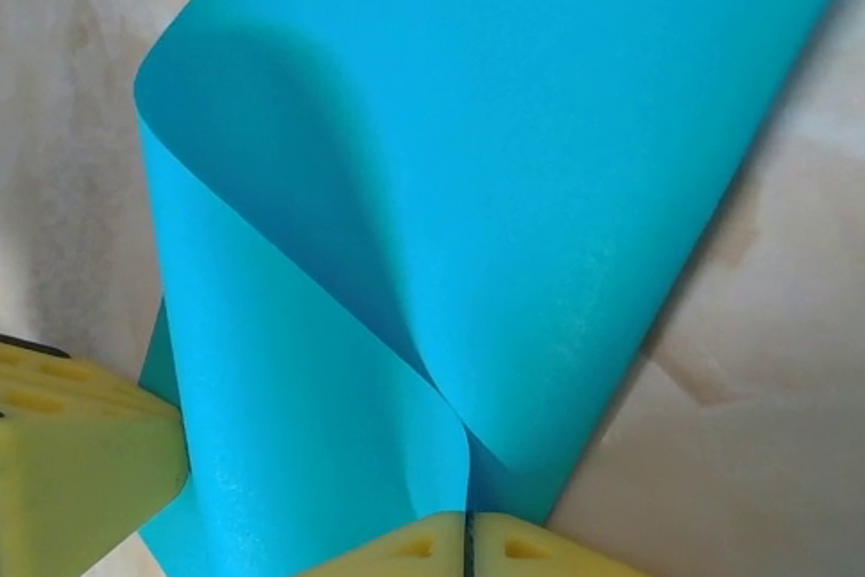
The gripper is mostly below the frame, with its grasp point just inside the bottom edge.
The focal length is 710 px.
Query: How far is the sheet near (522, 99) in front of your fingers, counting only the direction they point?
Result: about 1.9 centimetres
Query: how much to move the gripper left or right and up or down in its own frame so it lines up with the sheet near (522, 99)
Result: 0.6 centimetres to the right and 5.5 centimetres up
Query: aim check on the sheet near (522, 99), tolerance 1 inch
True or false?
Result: false
